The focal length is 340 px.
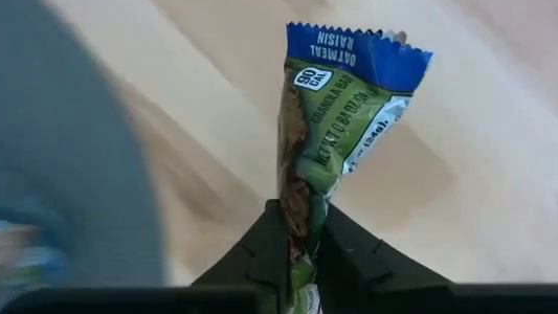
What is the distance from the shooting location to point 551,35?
5.46 inches

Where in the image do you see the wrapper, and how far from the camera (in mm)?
(302,197), 87 mm

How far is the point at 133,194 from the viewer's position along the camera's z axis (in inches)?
7.06

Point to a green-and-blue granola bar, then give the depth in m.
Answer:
(343, 110), 0.083 m

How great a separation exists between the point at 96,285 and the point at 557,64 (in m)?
0.247

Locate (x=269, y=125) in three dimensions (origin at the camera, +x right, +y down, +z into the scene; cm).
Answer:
(-0.5, -1.5, 16.4)

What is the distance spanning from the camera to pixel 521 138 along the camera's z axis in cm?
14.5

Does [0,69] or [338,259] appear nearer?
[338,259]

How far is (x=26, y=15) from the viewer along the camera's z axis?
0.178 metres

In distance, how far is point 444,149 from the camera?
0.151 m

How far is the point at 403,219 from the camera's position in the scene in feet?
0.519

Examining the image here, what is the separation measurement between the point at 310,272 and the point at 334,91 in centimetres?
4.7

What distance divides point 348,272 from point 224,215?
0.111 m

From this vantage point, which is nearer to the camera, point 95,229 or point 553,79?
point 553,79

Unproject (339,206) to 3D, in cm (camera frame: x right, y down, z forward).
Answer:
(2.9, 2.4, 16.3)

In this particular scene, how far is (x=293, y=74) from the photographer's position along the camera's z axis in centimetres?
9.5

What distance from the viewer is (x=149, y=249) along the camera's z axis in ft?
0.595

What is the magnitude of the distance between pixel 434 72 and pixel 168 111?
0.415 feet

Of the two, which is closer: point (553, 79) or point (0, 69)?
point (553, 79)
